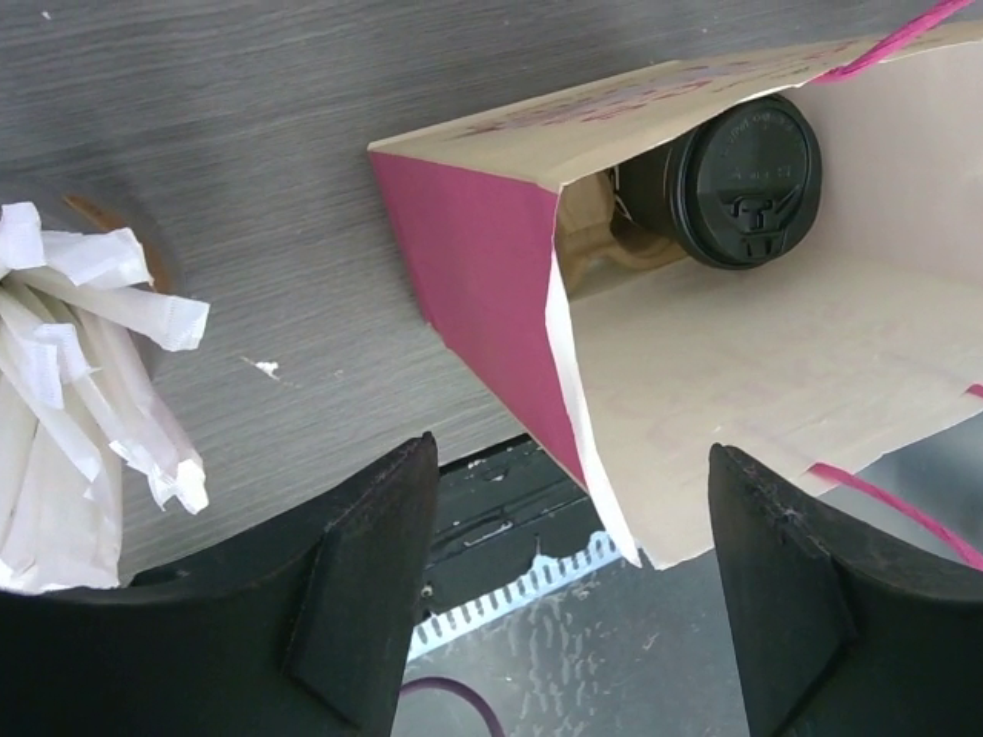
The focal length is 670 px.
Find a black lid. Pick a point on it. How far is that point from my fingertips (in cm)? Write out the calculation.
Where the fingertips would meet: at (570, 452), depth ≈ 14.9 cm
Black lid: at (747, 185), depth ≈ 33.7 cm
Ahead = object depth - fingertip depth = 33.7 - 14.9 = 18.8 cm
Right of the fingertips ≈ 8.7 cm
Down from the fingertips ≈ -11.3 cm
Total distance = √(ahead² + right² + down²) = √(18.8² + 8.7² + (-11.3)²) = 23.6 cm
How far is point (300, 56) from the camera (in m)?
0.344
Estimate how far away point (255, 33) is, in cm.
33.2
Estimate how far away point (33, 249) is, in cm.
14.8
